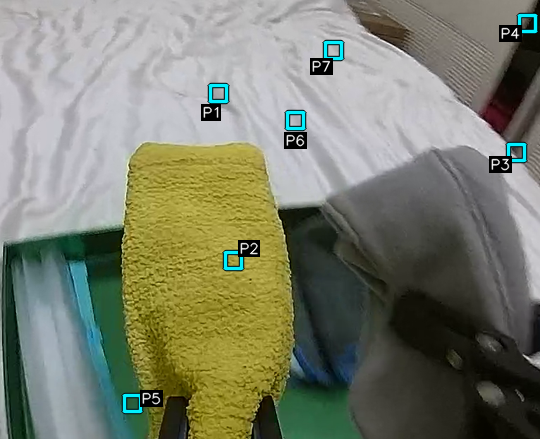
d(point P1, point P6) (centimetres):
10.4
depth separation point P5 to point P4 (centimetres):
95.9
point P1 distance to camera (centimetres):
54.0
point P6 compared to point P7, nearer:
point P6
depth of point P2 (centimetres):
11.7
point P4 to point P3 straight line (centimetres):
47.4
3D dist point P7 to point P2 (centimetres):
74.6
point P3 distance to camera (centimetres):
136.8
